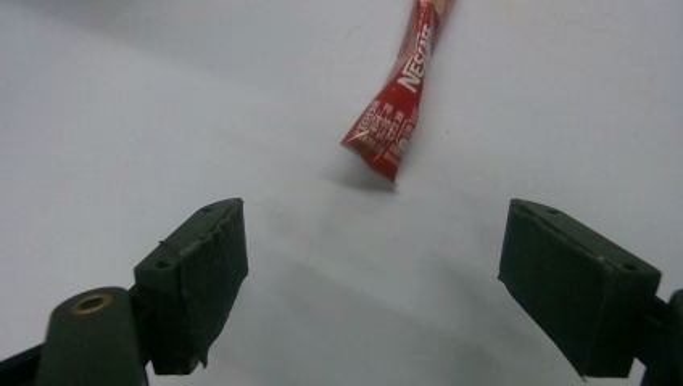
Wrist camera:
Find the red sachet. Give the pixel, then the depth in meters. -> column 400, row 103, 0.133 m
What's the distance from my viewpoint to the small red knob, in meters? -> Small red knob not found.
